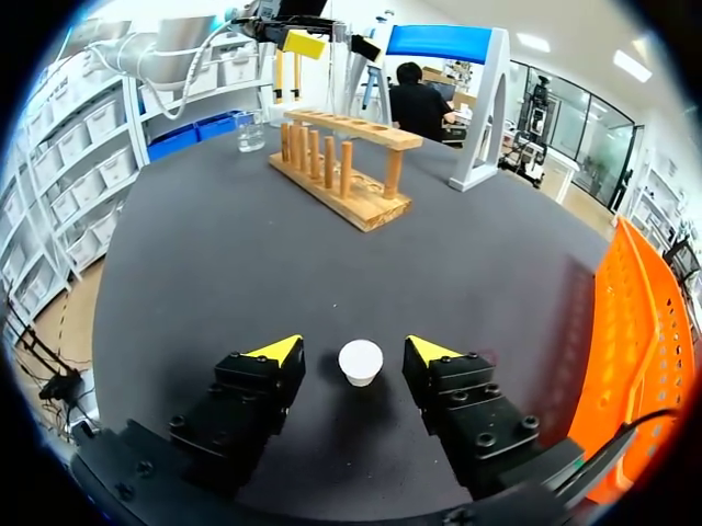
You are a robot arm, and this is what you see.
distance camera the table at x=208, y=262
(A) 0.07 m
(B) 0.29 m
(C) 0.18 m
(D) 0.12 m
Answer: C
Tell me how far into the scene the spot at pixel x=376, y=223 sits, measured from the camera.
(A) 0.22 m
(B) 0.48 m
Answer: A
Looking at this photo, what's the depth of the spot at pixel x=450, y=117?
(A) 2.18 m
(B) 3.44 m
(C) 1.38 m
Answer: C
